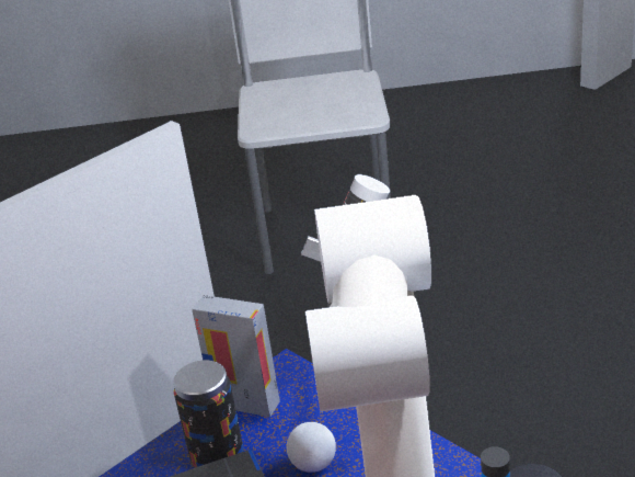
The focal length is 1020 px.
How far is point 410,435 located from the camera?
995mm

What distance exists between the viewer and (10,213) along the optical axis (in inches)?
55.67

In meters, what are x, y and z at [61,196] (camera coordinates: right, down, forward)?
(-0.367, -0.060, 1.465)

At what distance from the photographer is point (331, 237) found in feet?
3.087

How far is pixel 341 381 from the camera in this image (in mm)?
879

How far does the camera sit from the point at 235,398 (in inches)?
58.79

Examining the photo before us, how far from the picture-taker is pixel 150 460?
1439 millimetres

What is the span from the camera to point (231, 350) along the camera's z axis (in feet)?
4.729

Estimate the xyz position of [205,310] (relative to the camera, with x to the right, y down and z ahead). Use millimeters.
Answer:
(-157, 101, 1420)

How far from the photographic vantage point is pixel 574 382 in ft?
8.445

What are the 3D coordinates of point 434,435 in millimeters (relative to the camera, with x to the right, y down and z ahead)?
(163, 276, 1418)

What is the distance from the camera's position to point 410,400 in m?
0.988
